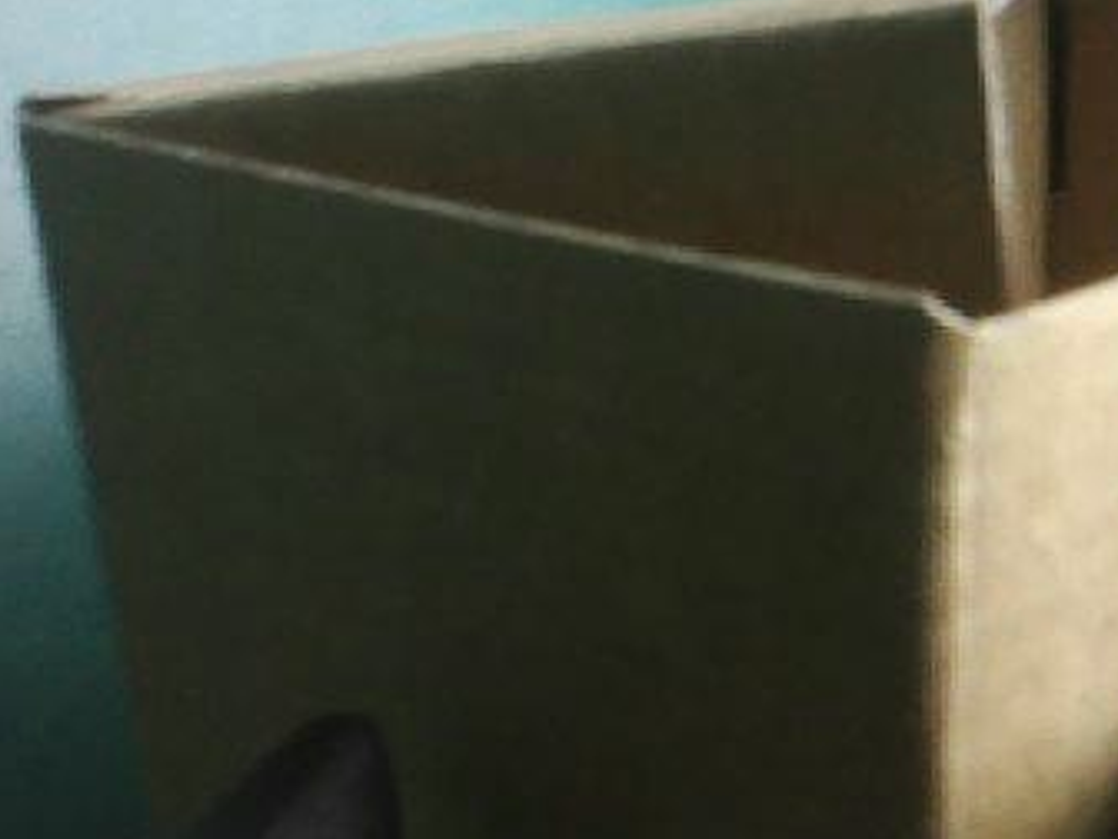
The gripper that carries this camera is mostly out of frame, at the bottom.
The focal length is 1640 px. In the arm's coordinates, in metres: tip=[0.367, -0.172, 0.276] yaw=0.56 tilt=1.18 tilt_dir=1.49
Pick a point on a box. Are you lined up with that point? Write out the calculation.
Box: pixel (776, 424)
Where the gripper would land if lowered straight down: (796, 826)
Error right in the picture ~ -0.032 m
Error up in the picture ~ 0.014 m
Picture right, in the arm's axes = (cos(yaw), sin(yaw)) = (cos(0.56), sin(0.56)) = (0.847, 0.531)
Picture up, in the arm's axes = (-sin(yaw), cos(yaw)) = (-0.531, 0.847)
Move = error right * picture right + error up * picture up = -0.032 * (0.847, 0.531) + 0.014 * (-0.531, 0.847) = (-0.035, -0.005) m
Goal = tip + move = (0.367, -0.172) + (-0.035, -0.005) = (0.332, -0.177) m
Distance to move = sqrt((-0.035)**2 + (-0.005)**2) = 0.035 m
Lined up (within 0.02 m)? 0.035 >= 0.02, so no
